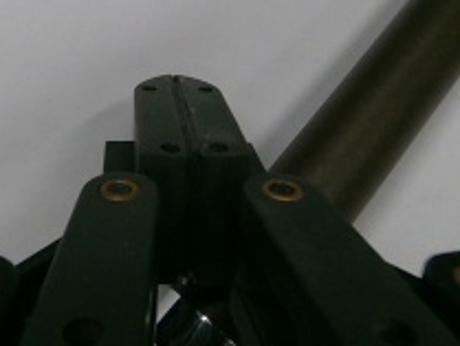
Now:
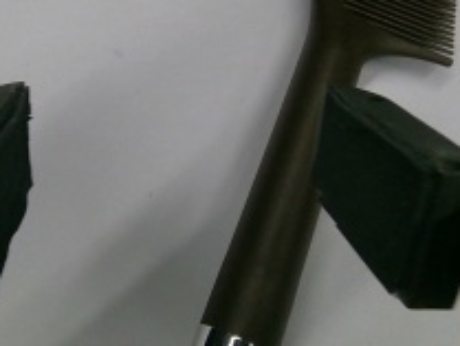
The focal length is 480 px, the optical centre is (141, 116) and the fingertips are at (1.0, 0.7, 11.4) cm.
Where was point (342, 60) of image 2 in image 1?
out of view
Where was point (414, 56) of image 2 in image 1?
out of view
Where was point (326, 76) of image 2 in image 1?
[436, 31]
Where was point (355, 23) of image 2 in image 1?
out of view
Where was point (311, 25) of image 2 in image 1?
out of view
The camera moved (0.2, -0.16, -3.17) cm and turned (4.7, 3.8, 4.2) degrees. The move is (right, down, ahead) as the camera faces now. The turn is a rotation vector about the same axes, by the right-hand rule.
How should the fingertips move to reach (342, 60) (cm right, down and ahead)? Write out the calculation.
Same point in image 1: out of view, so can't triangulate
Estimated depth ≈ 14.5 cm
Right of the camera = (x − centre x) × depth ÷ focal length = (342 − 141) × 14.5 ÷ 480 = 6.1 cm
Down from the camera = (y − centre y) × depth ÷ focal length = (60 − 116) × 14.5 ÷ 480 = -1.7 cm
From the fingertips = (right, down, depth) − fingertips = (6.1, -1.7, 14.5) − (1.0, 0.7, 11.4) = (5.1, -2.4, 3.1) cm
Between the fingers? no
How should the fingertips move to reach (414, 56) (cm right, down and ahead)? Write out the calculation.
Same point in image 1: out of view, so can't triangulate
Estimated depth ≈ 15.2 cm
Right of the camera ≈ 8.8 cm
Down from the camera ≈ -1.9 cm
From the fingertips = (right, down, depth) − fingertips = (8.8, -1.9, 15.2) − (1.0, 0.7, 11.4) = (7.8, -2.6, 3.8) cm
Between the fingers? no
